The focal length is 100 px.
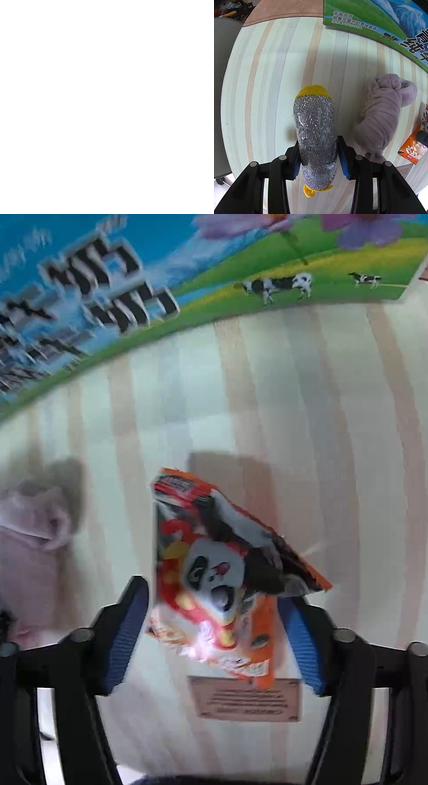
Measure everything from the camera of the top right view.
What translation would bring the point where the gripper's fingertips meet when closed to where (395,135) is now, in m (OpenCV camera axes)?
(0.127, 0.005, 0.002)

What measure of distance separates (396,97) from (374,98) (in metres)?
0.03

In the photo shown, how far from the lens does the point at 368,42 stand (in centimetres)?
11.7

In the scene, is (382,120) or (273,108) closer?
(382,120)

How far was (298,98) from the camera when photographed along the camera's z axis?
0.09 m

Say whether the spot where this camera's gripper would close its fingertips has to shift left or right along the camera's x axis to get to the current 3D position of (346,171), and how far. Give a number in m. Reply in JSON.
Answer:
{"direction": "right", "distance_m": 0.023}

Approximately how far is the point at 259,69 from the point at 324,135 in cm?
12.7

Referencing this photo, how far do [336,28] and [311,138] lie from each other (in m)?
0.15

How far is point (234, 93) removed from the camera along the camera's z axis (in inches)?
4.75

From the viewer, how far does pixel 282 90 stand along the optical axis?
0.12m

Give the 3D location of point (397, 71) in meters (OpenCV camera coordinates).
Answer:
(0.124, -0.059, 0.122)

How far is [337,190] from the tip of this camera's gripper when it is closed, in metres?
0.12

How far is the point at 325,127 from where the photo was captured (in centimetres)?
8.6

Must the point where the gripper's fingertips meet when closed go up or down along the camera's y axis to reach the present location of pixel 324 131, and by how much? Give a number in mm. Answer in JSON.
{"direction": "up", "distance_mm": 20}

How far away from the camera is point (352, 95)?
12.4 cm

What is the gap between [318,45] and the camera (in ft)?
0.39

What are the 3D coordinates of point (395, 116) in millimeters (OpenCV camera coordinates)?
(78, 9, 85)

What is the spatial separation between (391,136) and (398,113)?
1.06 inches

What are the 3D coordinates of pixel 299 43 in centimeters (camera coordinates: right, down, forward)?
(-3.0, -8.9, 11.8)

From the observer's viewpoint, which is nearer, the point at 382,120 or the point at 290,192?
the point at 382,120

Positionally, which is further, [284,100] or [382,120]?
[284,100]

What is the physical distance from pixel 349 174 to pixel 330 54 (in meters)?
0.13

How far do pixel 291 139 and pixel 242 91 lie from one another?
107mm

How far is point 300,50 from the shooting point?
0.12 metres

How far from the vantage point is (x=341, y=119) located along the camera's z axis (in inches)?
4.98
